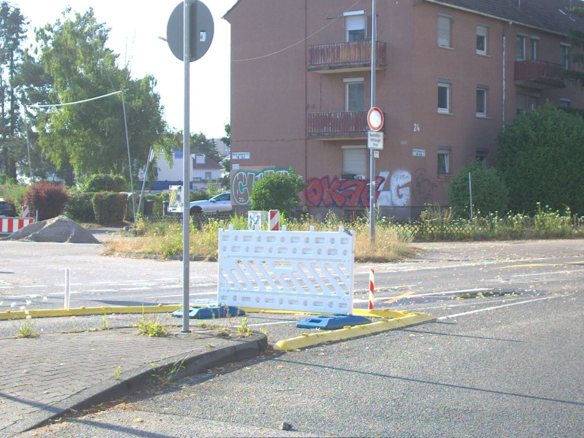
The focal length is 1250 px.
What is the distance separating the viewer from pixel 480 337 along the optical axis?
43.5 ft

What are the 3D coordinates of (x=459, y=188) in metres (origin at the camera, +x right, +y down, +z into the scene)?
(6.46, -1.16, 48.22)

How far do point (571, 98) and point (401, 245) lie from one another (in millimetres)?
32674

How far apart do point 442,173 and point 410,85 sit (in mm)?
3894

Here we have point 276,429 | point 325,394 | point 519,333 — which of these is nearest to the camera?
point 276,429

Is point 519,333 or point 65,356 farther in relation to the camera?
point 519,333

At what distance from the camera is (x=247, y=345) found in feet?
36.6

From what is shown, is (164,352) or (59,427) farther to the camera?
(164,352)

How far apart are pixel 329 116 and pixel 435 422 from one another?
43.7 meters

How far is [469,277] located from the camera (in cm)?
2347

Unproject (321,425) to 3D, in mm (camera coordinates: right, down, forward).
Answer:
(188, 1333, 8114)

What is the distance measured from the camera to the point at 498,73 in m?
55.5

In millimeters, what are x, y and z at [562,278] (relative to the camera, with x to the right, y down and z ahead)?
(4926, 1081, 22791)

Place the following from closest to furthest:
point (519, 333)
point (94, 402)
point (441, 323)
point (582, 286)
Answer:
point (94, 402), point (519, 333), point (441, 323), point (582, 286)

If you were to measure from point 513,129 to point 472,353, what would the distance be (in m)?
42.0

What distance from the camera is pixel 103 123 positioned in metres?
75.0

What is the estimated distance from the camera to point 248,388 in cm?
969

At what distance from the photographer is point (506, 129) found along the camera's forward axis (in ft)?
184

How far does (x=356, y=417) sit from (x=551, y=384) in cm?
228

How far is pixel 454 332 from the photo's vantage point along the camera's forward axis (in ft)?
45.2

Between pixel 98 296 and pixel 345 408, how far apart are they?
10.7 metres

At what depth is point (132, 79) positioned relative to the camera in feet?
257
